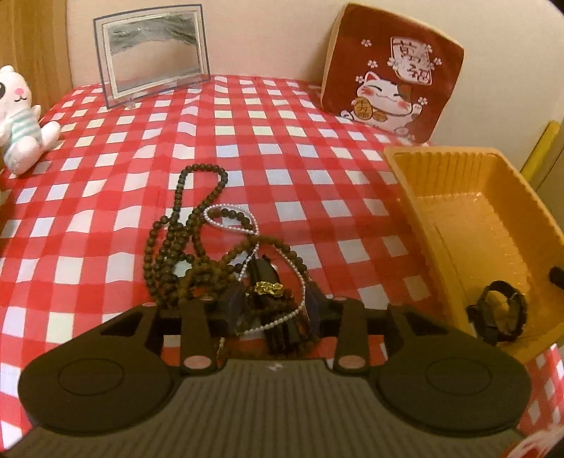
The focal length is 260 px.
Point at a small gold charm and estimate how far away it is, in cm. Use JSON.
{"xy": [268, 288], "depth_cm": 18.3}
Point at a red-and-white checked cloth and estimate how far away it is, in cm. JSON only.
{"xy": [317, 197], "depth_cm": 28.6}
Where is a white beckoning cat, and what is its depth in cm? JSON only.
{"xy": [385, 97], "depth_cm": 39.8}
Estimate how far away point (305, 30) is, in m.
0.46
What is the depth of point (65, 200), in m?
0.22
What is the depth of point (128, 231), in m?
0.21
